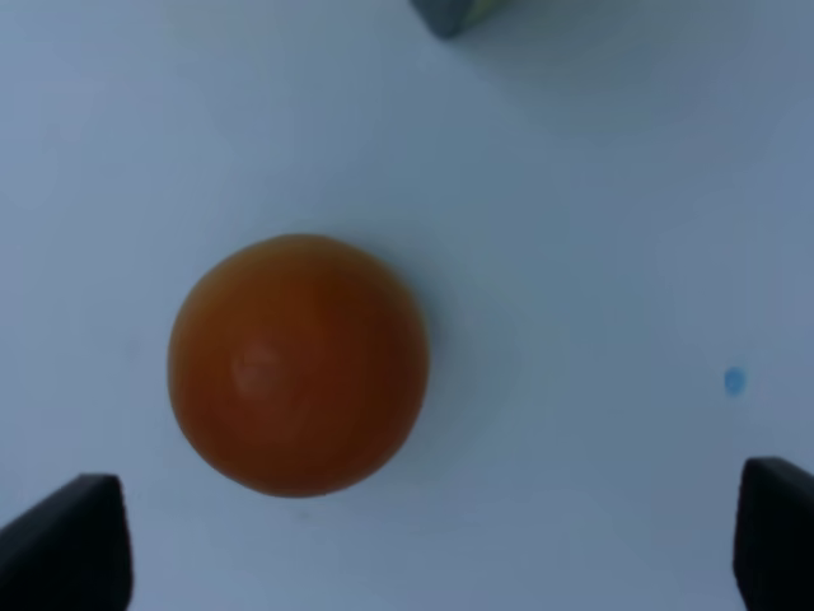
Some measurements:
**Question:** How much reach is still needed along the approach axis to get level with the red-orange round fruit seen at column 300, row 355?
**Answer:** To be level with the red-orange round fruit seen at column 300, row 355, the gripper must still advance 2.3 in.

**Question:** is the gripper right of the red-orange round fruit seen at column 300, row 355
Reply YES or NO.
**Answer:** YES

